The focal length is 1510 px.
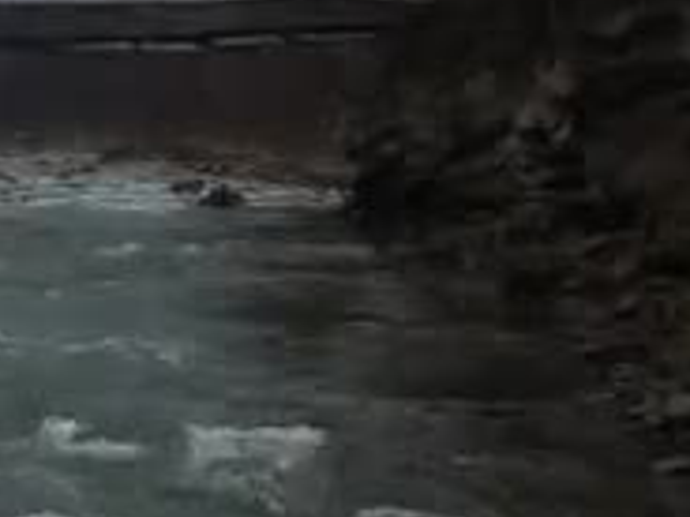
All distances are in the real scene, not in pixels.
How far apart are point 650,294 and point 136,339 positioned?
3.13 m

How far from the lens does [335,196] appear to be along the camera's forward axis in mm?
24093

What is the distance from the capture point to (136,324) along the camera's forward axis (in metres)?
10.3

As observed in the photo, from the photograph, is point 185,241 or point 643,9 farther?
point 185,241

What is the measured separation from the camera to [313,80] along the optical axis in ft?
130

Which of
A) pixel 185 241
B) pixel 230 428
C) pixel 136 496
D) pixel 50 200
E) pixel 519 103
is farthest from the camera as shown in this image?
pixel 50 200

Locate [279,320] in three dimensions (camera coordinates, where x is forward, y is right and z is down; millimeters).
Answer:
(10657, -466, 430)

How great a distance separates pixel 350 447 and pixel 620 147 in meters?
4.37

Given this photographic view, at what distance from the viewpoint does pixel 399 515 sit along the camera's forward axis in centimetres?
614

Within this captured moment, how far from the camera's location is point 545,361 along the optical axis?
30.5 ft

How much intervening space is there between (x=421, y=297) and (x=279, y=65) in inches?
1332

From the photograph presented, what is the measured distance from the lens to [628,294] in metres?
9.89

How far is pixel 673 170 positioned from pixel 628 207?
72 centimetres

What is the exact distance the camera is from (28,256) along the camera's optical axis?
1426cm

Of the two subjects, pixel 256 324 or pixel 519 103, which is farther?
pixel 519 103

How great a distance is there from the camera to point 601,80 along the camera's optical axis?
1124cm

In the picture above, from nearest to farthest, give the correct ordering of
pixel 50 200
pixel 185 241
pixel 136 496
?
1. pixel 136 496
2. pixel 185 241
3. pixel 50 200

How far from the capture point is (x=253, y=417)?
300 inches

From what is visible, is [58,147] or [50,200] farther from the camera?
[58,147]

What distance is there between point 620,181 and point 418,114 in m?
5.13

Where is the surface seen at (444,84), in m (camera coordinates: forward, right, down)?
(15.01, 0.93, -1.70)

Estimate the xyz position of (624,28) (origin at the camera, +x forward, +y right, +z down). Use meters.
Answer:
(11.09, 1.92, -1.63)

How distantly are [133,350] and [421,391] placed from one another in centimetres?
189
